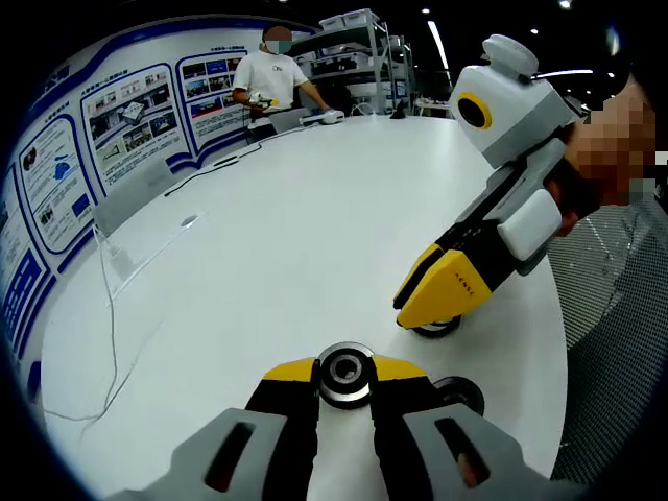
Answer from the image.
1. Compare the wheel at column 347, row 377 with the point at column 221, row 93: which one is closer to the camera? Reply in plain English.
Of the two, the wheel at column 347, row 377 and the point at column 221, row 93, the one nearest the camera is the wheel at column 347, row 377.
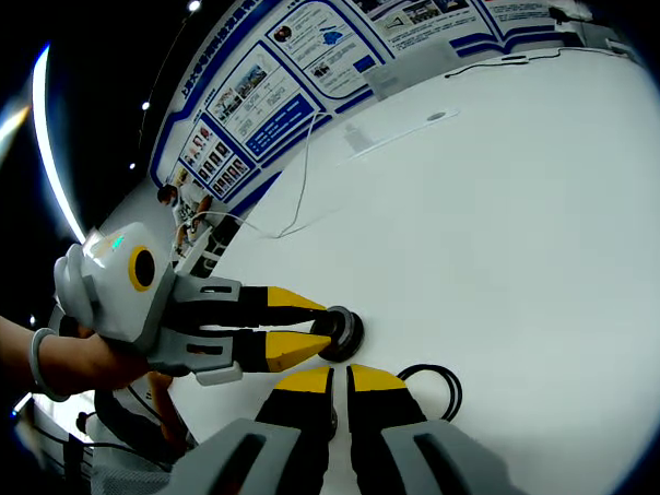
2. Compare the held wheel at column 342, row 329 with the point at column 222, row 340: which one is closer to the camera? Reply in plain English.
Of the two, the held wheel at column 342, row 329 and the point at column 222, row 340, the one nearest the camera is the point at column 222, row 340.
